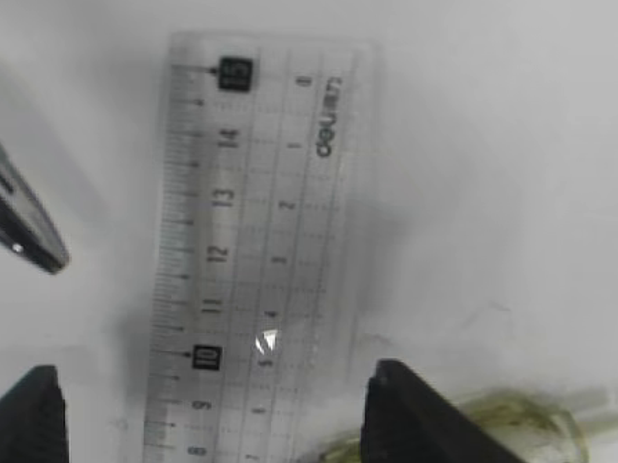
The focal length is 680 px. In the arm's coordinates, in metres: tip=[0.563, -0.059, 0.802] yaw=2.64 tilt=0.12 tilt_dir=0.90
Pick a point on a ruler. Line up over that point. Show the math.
Ruler: at (250, 310)
Spot straight below the gripper: (211, 357)
Gap right in the image ≈ 0.007 m
Gap up in the image ≈ 0.010 m
Image right, in the arm's axes = (cos(yaw), sin(yaw)) = (cos(2.64), sin(2.64)) = (-0.877, 0.481)
Image up, in the arm's axes = (-sin(yaw), cos(yaw)) = (-0.481, -0.877)
Move = gap right × image right + gap up × image up = 0.007 × (-0.877, 0.481) + 0.010 × (-0.481, -0.877) = (-0.011, -0.005) m
New position = tip + move = (0.563, -0.059) + (-0.011, -0.005) = (0.552, -0.064) m
Distance to move = √((-0.011)² + (-0.005)²) = 0.012 m
Already lined up (within 0.02 m)? 0.012 < 0.02, so yes
